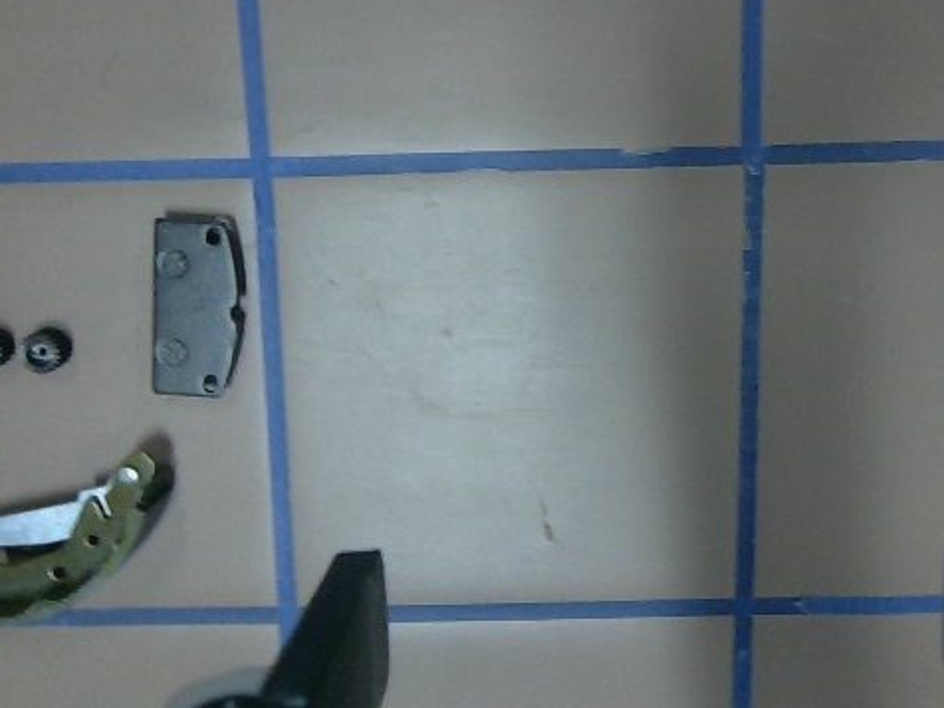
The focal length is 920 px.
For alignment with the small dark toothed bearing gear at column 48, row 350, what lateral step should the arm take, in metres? Left by 0.283 metres
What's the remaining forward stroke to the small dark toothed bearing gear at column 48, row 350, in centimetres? About 29.2 centimetres
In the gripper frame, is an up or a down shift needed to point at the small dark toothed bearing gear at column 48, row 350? Down
